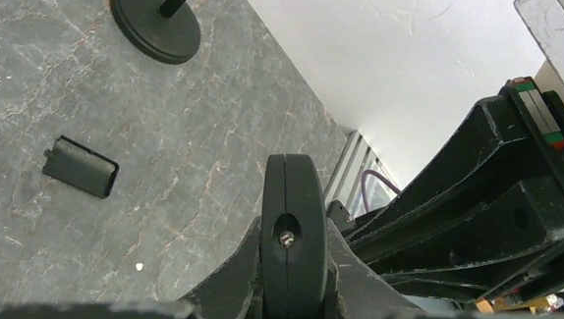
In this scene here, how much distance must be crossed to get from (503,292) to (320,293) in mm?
134

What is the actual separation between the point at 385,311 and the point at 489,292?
13.4cm

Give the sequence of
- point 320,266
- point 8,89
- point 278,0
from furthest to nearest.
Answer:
point 278,0 > point 8,89 > point 320,266

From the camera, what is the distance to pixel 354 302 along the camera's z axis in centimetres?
7.8

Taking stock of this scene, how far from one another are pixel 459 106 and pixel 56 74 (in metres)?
0.605

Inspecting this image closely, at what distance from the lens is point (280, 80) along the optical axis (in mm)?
688

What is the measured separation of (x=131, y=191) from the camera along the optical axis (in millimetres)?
410

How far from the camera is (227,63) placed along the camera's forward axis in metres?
0.600

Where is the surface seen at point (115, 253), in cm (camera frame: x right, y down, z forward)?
(-14.6, 8.3, 37.4)

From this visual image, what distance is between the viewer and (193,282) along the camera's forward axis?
1.378 feet

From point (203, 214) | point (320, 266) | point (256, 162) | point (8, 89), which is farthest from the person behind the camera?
point (256, 162)

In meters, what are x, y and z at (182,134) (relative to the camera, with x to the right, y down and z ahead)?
(-0.112, -0.028, 0.485)

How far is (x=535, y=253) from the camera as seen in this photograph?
0.456ft

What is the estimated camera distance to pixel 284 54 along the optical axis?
2.389 ft

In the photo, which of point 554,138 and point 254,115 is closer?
point 554,138

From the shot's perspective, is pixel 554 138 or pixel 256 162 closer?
pixel 554 138

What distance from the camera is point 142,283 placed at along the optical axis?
382 millimetres

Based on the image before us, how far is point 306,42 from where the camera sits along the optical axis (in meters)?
0.746

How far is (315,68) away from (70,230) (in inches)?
20.68

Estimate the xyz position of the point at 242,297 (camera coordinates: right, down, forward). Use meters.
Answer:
(-0.008, 0.027, 0.081)

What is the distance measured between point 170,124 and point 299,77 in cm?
31.7

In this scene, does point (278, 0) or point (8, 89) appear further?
point (278, 0)

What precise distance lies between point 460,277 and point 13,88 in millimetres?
373
